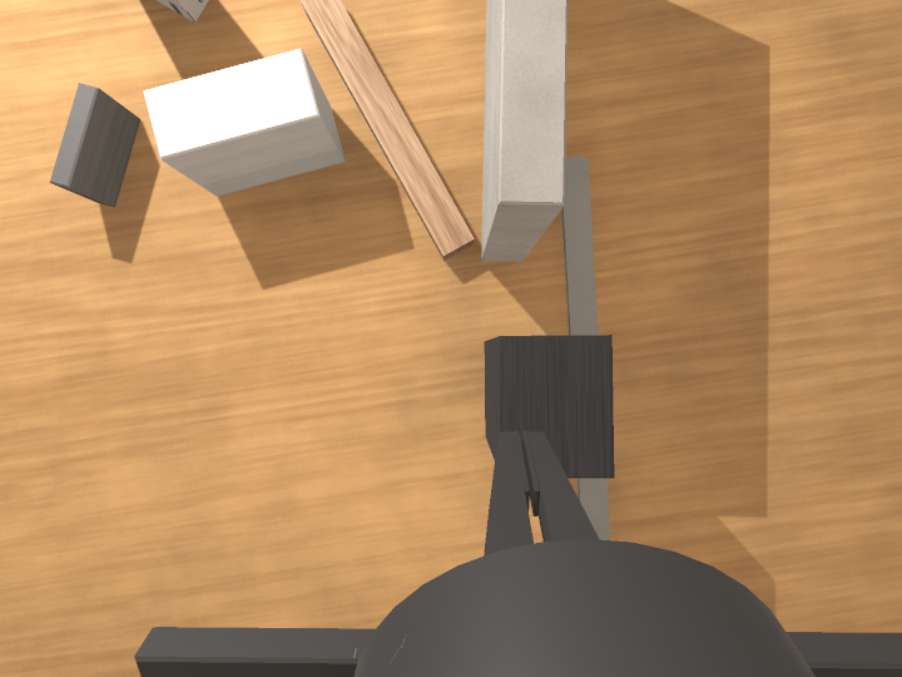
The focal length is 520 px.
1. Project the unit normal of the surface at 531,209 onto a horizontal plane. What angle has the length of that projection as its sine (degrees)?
89
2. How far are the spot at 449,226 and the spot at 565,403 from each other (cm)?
12.4
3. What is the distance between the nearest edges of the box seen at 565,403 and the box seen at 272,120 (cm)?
12.4
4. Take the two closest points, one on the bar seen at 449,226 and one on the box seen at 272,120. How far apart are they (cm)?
1.3
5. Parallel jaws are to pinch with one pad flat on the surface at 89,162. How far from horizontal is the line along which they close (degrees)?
0
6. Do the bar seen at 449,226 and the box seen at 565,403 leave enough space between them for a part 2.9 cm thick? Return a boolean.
True
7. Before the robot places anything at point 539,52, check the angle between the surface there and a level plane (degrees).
0
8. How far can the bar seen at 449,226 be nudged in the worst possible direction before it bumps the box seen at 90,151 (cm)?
10.8
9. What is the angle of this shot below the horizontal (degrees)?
88
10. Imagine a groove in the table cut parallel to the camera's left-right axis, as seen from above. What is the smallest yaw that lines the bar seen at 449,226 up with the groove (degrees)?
61
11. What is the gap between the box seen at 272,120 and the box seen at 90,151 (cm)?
3.6
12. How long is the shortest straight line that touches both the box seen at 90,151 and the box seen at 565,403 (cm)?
21.5
